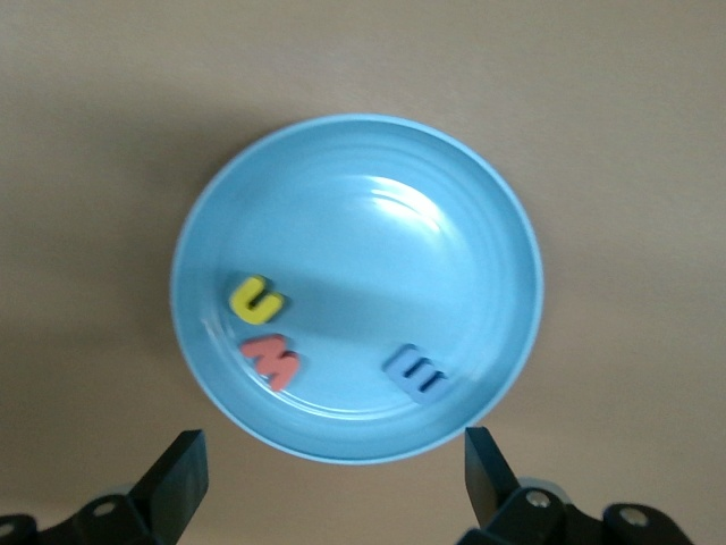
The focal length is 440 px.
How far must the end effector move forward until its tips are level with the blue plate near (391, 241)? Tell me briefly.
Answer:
Approximately 8.9 cm.
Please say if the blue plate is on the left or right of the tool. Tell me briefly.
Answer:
Right, I think.
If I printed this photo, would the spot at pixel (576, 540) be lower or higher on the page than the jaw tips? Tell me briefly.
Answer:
In the photo, the spot at pixel (576, 540) appears lower than the jaw tips.
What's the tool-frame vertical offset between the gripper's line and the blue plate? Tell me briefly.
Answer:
A correction of 6.8 cm up.
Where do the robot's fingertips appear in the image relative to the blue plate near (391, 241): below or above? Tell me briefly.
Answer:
In the image, the robot's fingertips are below the blue plate near (391, 241).
